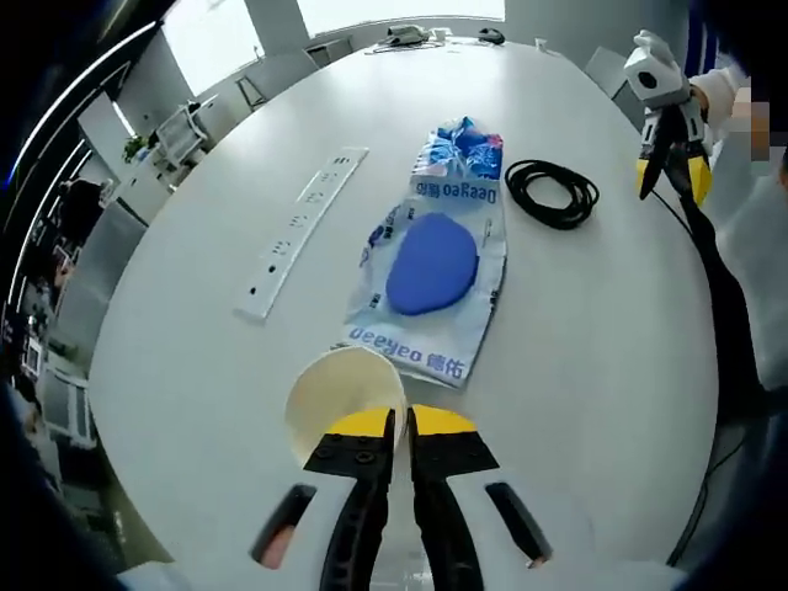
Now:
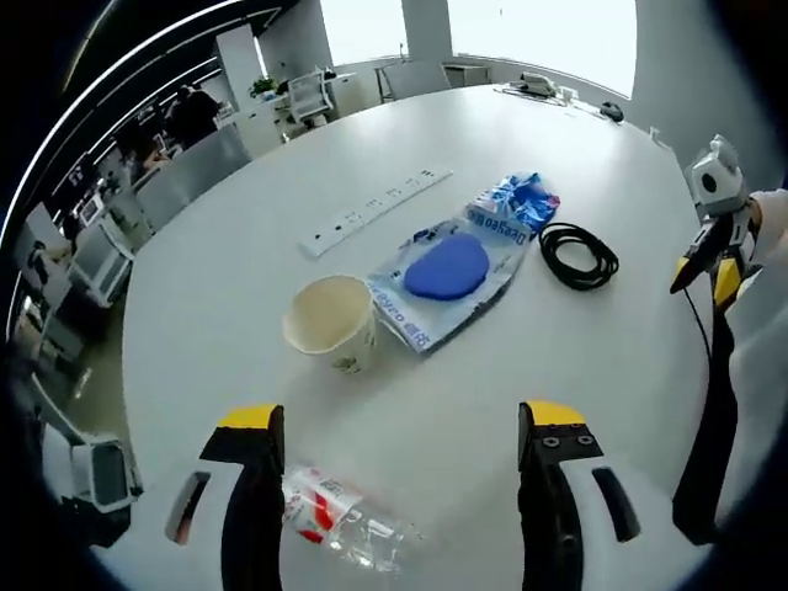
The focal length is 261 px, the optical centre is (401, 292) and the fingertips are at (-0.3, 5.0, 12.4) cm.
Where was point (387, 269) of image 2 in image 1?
[362, 299]
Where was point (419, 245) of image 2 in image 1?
[380, 249]
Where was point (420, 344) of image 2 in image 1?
[456, 375]
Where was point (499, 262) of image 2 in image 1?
[483, 232]
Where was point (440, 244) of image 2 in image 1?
[406, 237]
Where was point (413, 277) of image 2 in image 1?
[398, 294]
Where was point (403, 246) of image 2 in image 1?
[363, 261]
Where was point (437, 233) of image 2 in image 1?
[394, 226]
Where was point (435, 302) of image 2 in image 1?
[439, 312]
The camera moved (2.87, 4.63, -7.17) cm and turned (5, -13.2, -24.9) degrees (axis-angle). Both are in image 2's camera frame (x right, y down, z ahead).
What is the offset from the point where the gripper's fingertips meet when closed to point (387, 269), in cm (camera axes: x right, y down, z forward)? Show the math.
Match in image 1: (362, 299)
Lens distortion: small
Without the rotation = (362, 299) rotated by (-5, 13.2, 24.9) degrees = (416, 317)
Parallax in y = 317 - 269 = 48 px
Pixels from centre = 317 - 292 = 25 px
Depth = (focal length * move down - pixels from centre * move ahead) / parallax = (261 * 4.63 - 25 * (-7.17)) / 48 = (1208.43 - (-179.25)) / 48 = 1387.68 / 48 = 28.9 cm
Right of the camera = (x - centre x) * depth / focal length = (387 - 401) * 28.9 / 261 = -1.6 cm
Down from the camera = (y - centre y) * depth / focal length = (269 - 292) * 28.9 / 261 = -2.5 cm
From the fingertips = (right, down, depth) - fingertips = (-1.6, -2.5, 28.9) - (-0.3, 5.0, 12.4) = (-1.3, -7.5, 16.5) cm
Between the fingers? no
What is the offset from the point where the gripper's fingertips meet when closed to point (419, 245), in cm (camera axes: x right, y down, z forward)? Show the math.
Match in image 1: (380, 249)
Lens distortion: small
Without the rotation = (380, 249) rotated by (-5, 13.2, 24.9) degrees = (454, 279)
Parallax in x = 454 - 419 = 35 px
Pixels from centre = 454 - 401 = 53 px
Depth = (focal length * move right - pixels from centre * move ahead) / parallax = (261 * 2.87 - 53 * (-7.17)) / 35 = (749.07 - (-380.01)) / 35 = 1129.08 / 35 = 32.3 cm
Right of the camera = (x - centre x) * depth / focal length = (419 - 401) * 32.3 / 261 = 2.2 cm
Down from the camera = (y - centre y) * depth / focal length = (245 - 292) * 32.3 / 261 = -5.8 cm
From the fingertips = (right, down, depth) - fingertips = (2.2, -5.8, 32.3) - (-0.3, 5.0, 12.4) = (2.5, -10.8, 19.9) cm
Between the fingers? no
